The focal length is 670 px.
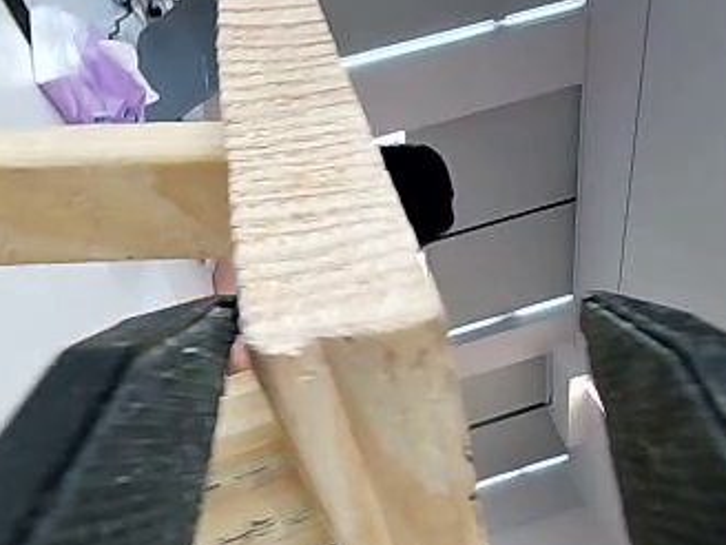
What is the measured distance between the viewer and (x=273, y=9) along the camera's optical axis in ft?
0.53

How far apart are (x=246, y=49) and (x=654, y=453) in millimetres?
116

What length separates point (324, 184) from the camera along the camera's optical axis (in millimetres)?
110

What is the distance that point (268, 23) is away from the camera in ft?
0.51

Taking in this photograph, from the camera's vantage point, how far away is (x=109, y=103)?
0.67 meters

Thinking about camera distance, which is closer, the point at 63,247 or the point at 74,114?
the point at 63,247

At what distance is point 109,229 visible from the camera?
0.15 meters

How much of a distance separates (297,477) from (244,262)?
0.03 m

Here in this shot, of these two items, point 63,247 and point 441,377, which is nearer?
point 441,377

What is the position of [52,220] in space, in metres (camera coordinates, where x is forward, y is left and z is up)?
(0.146, 0.066, 0.011)

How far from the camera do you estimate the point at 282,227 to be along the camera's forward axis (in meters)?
0.10

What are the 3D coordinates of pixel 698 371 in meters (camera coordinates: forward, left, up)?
(0.069, -0.035, -0.010)

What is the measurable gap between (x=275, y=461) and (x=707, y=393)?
63mm

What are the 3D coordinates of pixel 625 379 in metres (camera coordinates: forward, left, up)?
(0.081, -0.032, -0.013)

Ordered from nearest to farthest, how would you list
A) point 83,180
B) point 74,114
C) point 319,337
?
point 319,337, point 83,180, point 74,114

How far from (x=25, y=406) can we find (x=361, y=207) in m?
0.06

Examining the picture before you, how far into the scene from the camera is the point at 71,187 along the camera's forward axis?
14.2 cm

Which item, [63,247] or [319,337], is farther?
[63,247]

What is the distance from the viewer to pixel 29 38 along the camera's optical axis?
637 millimetres

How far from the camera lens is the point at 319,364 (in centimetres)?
8.7

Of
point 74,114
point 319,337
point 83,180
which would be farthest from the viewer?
point 74,114

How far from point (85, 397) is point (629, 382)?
61 millimetres
